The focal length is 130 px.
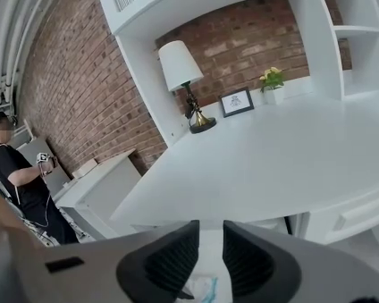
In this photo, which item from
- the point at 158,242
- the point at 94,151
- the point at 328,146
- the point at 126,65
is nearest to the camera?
the point at 158,242

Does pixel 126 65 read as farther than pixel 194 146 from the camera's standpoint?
Yes

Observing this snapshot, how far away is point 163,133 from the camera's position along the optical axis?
1.884 ft

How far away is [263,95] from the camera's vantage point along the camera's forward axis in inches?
22.07

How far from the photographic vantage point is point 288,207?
0.475 ft

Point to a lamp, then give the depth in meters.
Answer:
(180, 70), 0.483 meters

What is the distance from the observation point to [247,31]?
50.7 cm

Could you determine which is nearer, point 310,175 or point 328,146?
point 310,175

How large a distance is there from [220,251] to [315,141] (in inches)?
14.19

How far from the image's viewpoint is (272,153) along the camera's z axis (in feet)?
0.834

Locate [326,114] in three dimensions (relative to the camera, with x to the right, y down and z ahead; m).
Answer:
(0.399, -0.114, 0.272)

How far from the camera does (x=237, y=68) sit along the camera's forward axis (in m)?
0.614

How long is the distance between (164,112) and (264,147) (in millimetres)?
469

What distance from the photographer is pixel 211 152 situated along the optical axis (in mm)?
385

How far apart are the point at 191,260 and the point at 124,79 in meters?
1.046

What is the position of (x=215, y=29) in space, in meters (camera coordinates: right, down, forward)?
(0.111, -0.622, 0.549)

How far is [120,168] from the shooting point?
3.171 feet

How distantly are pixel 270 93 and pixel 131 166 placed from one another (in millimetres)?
1054

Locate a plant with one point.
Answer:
(270, 78)
